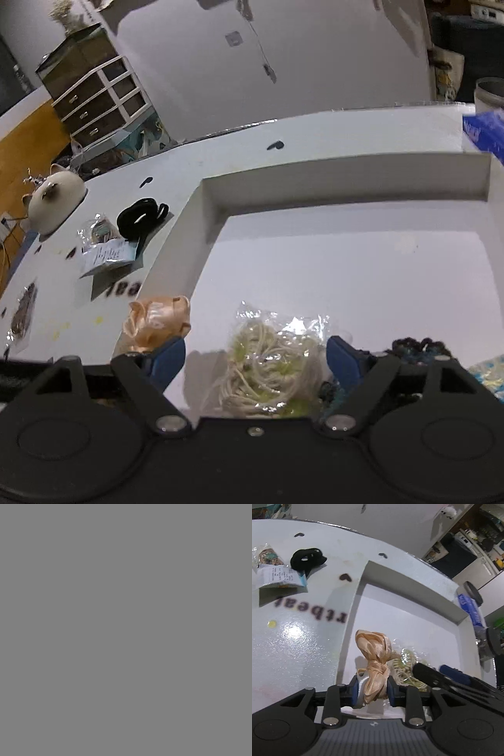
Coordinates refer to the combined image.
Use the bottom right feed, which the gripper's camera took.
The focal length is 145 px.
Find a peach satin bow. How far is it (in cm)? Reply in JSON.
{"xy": [374, 653], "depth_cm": 15.6}
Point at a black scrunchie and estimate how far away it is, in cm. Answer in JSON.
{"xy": [307, 557], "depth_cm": 22.3}
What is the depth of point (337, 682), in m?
0.203
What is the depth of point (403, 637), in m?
0.279
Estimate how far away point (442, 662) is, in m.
0.300
